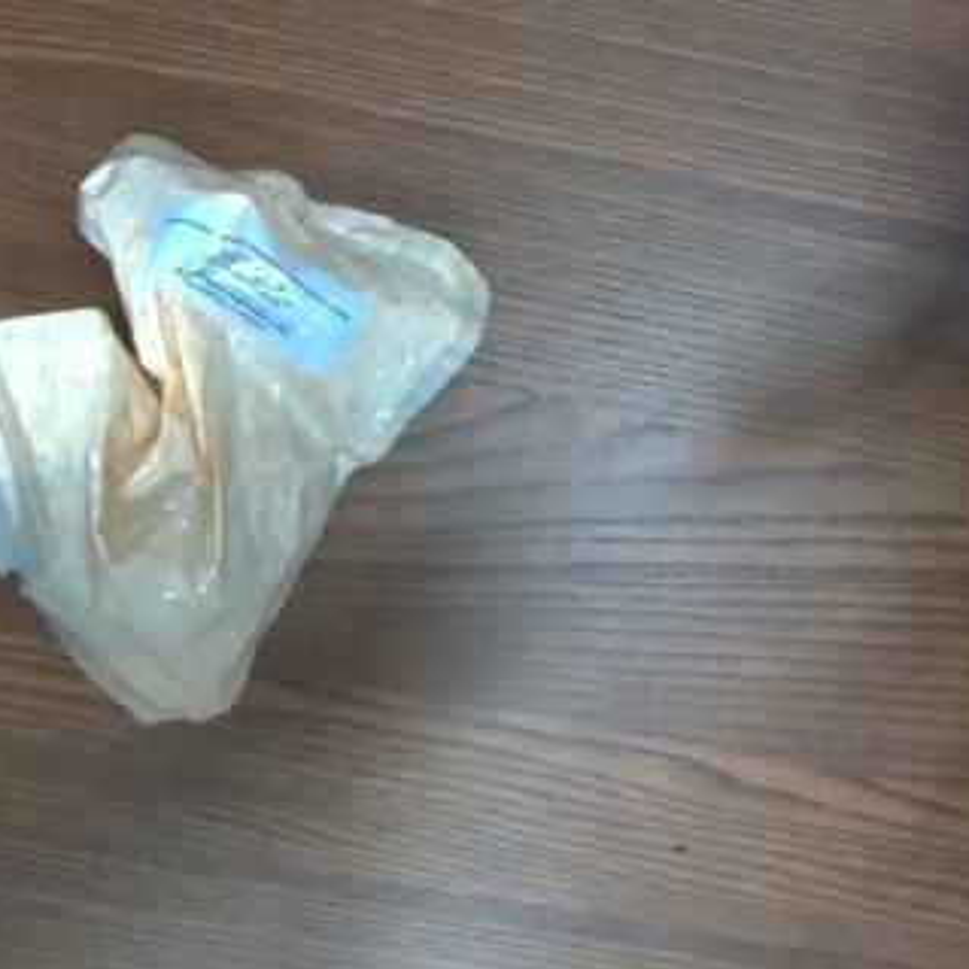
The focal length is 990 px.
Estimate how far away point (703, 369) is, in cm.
37.3
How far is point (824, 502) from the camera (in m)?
0.380
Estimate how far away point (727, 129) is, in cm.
36.8
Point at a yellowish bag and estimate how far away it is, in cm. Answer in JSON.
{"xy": [153, 466], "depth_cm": 30.3}
